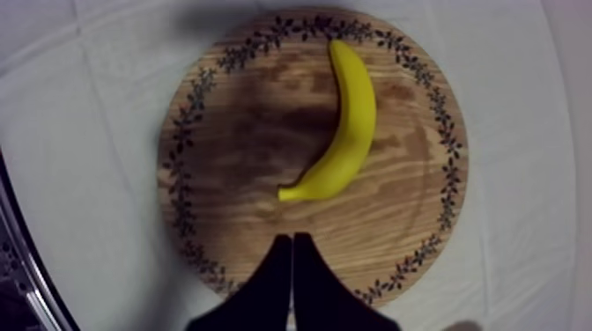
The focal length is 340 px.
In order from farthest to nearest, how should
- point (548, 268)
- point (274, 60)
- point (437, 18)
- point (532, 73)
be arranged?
point (548, 268) > point (532, 73) > point (437, 18) > point (274, 60)

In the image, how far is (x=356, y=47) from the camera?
0.301 metres

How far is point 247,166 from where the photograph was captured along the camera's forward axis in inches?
11.85

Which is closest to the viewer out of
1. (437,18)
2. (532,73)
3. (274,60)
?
(274,60)

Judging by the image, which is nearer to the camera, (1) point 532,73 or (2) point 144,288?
(2) point 144,288

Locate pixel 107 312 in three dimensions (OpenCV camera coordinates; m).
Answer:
(-0.208, 0.153, 0.292)

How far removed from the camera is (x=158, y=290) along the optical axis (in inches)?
11.82

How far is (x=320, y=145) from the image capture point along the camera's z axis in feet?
1.022

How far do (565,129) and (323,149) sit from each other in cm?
35.0

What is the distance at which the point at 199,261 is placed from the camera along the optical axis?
0.296 meters

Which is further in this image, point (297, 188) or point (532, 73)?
point (532, 73)

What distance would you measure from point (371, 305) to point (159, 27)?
341 millimetres

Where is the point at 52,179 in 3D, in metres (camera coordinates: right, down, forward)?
(-0.245, 0.012, 0.266)

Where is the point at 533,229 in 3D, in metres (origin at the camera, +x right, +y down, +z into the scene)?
(0.307, 0.084, 0.383)

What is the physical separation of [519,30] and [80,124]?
1.623ft

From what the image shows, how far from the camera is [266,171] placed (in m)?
0.305

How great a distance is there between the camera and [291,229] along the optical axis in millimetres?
315

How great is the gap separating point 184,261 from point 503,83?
0.395m

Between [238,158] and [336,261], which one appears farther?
[336,261]

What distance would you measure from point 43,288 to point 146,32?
0.955 ft

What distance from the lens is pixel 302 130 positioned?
30.7 cm

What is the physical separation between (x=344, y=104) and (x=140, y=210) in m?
0.208

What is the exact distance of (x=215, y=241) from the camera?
299 millimetres
